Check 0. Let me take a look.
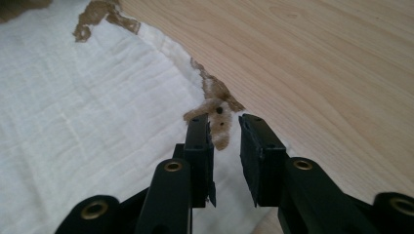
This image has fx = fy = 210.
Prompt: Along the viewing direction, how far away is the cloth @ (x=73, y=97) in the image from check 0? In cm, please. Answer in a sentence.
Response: From the lens, the cloth @ (x=73, y=97) in the image from check 0 is about 16.3 cm away.

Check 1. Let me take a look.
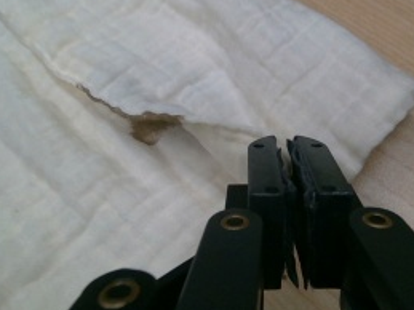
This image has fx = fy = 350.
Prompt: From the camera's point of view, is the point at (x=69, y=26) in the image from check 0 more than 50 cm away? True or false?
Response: False.

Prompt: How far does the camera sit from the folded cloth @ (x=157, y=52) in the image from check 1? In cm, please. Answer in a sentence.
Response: The range from the camera to the folded cloth @ (x=157, y=52) in the image from check 1 is 15.4 cm.

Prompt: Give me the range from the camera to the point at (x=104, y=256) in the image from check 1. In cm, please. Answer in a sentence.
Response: Measured from the camera, the point at (x=104, y=256) in the image from check 1 is 12.9 cm away.

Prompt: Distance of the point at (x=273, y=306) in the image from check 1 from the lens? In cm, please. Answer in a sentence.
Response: Looking through the camera, the point at (x=273, y=306) in the image from check 1 is about 11.1 cm away.

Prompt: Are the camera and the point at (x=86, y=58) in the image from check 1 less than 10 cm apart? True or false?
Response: False.

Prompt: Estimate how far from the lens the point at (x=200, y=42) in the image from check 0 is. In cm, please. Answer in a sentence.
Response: The picture puts the point at (x=200, y=42) in the image from check 0 at a depth of 18.9 cm.

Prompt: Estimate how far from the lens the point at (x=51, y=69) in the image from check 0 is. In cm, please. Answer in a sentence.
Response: The distance from the camera to the point at (x=51, y=69) in the image from check 0 is 17.9 cm.

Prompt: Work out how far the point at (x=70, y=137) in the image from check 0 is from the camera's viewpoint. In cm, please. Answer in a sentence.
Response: The picture puts the point at (x=70, y=137) in the image from check 0 at a depth of 14.7 cm.

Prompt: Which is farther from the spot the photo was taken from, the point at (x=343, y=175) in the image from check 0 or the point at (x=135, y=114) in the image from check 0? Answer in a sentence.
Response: Checking the point at (x=343, y=175) in the image from check 0 against the point at (x=135, y=114) in the image from check 0, the farther from the camera turns out to be the point at (x=135, y=114) in the image from check 0.

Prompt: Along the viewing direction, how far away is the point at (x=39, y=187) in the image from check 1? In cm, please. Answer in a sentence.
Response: The range from the camera to the point at (x=39, y=187) in the image from check 1 is 14.5 cm.

